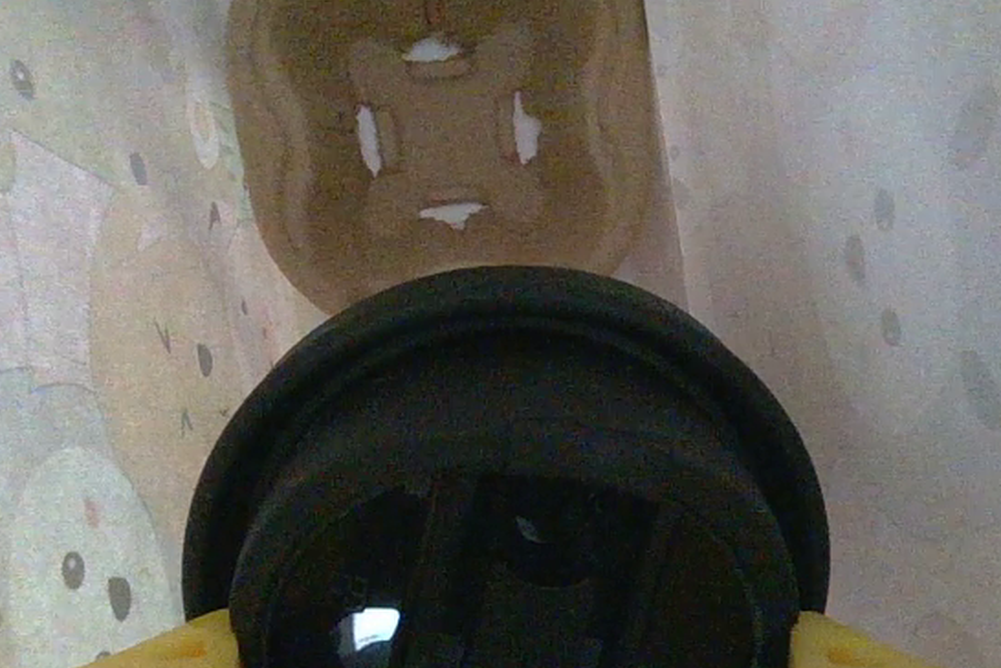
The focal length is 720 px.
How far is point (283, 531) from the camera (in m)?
0.075
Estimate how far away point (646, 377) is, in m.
0.086
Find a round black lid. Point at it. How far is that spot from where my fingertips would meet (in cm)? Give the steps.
Where the fingertips would meet: pixel (522, 656), depth ≈ 9.4 cm
Round black lid: pixel (508, 536), depth ≈ 7.7 cm
Forward = object depth - fingertip depth = 7.7 - 9.4 = -1.7 cm
Right of the fingertips ≈ -0.2 cm
Down from the fingertips ≈ -1.9 cm
Distance = sqrt(forward^2 + right^2 + down^2) = sqrt((-1.7)^2 + (-0.2)^2 + (-1.9)^2) = 2.6 cm
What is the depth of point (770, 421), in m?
0.088
